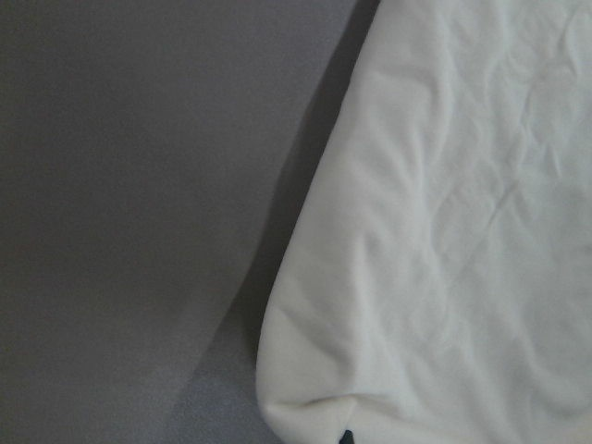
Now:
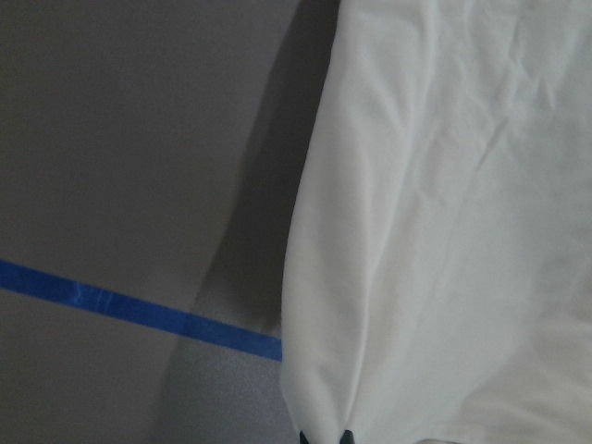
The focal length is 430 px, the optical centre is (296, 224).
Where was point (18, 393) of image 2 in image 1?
out of view
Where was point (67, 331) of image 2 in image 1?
out of view
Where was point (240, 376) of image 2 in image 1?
out of view
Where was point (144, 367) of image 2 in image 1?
out of view
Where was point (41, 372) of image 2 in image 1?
out of view
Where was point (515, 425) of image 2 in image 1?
out of view
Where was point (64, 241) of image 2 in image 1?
out of view
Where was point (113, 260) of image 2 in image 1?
out of view
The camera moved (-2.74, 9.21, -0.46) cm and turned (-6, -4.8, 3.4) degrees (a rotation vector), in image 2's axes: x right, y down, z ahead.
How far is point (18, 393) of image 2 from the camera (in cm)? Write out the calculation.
In image 1: out of view, so can't triangulate
Depth ~ 16.2 cm
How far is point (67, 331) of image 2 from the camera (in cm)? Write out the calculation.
In image 1: out of view, so can't triangulate
Depth ~ 16.3 cm
